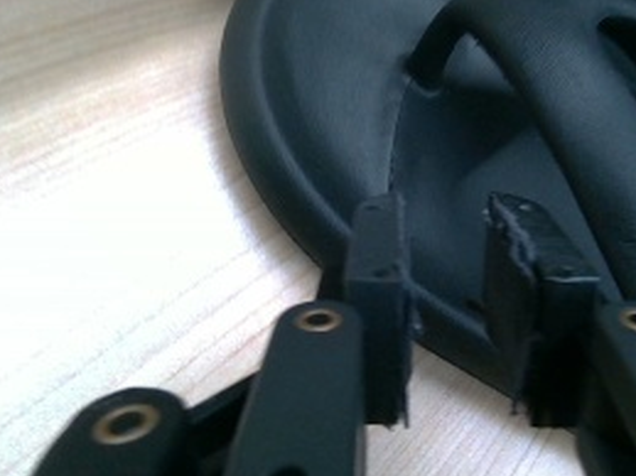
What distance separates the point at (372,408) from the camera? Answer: Around 3.2 in
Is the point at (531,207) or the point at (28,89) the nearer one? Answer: The point at (531,207)
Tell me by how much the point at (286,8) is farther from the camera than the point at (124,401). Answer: Around 3.6 in
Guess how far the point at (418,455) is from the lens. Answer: Around 5.7 in
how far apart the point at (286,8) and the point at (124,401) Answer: Around 5.0 in
